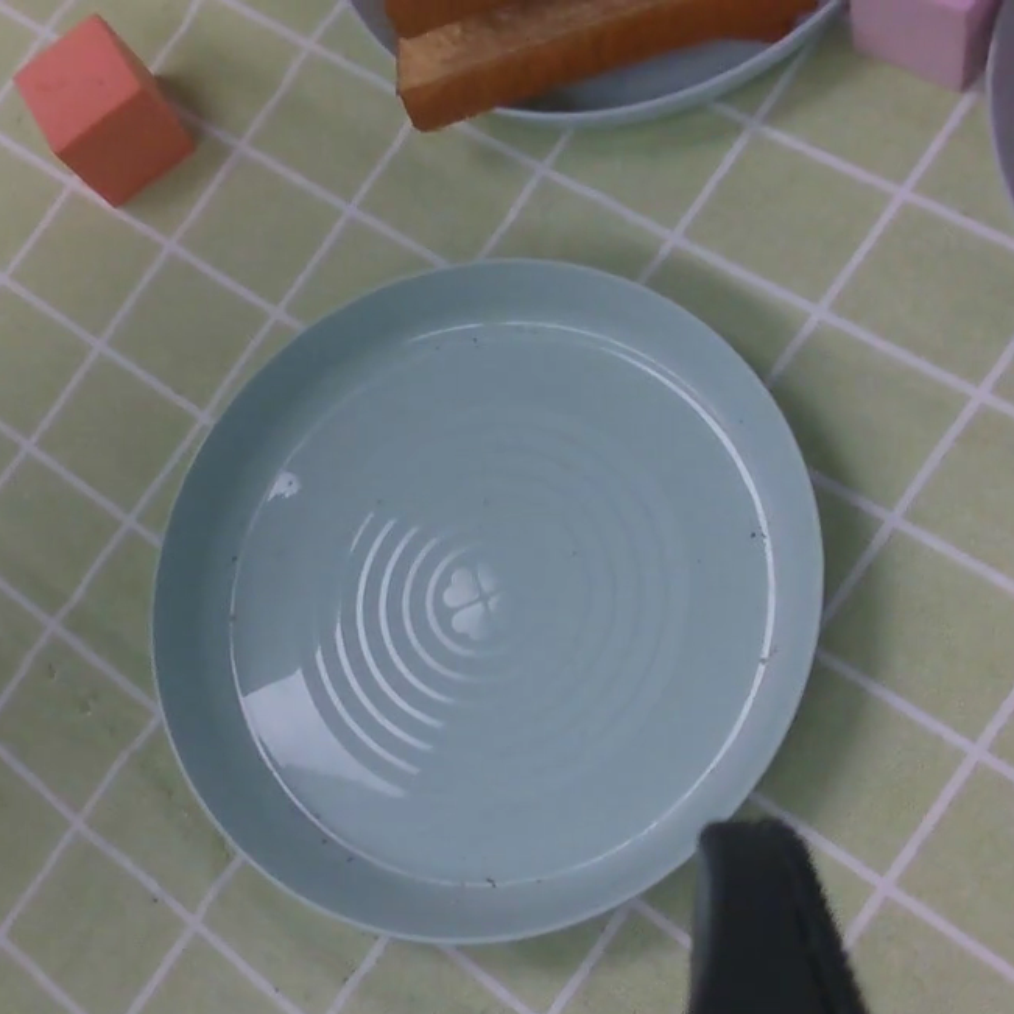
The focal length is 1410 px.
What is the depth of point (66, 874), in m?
0.412
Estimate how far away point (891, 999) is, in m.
0.338
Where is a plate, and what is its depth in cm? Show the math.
Position in the image: (489, 566)
Endpoints: (487, 262), (487, 940)
Size in the image = 940 - 262 = 678 px
Real size ~ 19.0 cm
Distance from the camera = focal length * real size / size in the image = 1410 * 19.0 / 678 = 39.5 cm
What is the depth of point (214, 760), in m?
0.392
